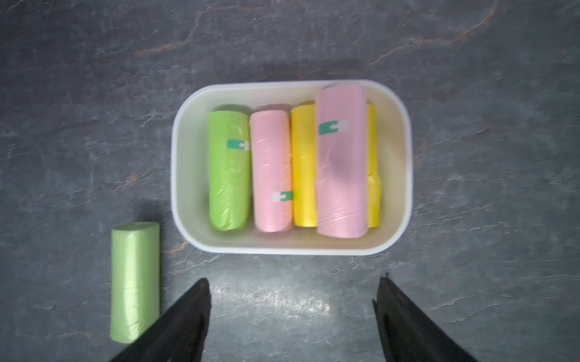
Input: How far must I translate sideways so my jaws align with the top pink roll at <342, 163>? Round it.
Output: The TCP must translate sideways to align with the top pink roll at <342, 163>, by 4 centimeters right.
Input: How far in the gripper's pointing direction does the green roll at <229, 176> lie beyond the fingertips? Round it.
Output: For the fingertips to be even with the green roll at <229, 176>, the arm must advance 14 centimeters.
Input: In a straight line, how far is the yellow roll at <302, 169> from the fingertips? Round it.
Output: The yellow roll at <302, 169> is located 14 centimeters from the end effector's fingertips.
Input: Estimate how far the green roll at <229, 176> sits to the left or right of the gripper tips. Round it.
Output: The off-center distance of the green roll at <229, 176> from the gripper centerline is 7 centimeters left.
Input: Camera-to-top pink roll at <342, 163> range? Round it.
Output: The top pink roll at <342, 163> sits 18 centimeters from the camera.
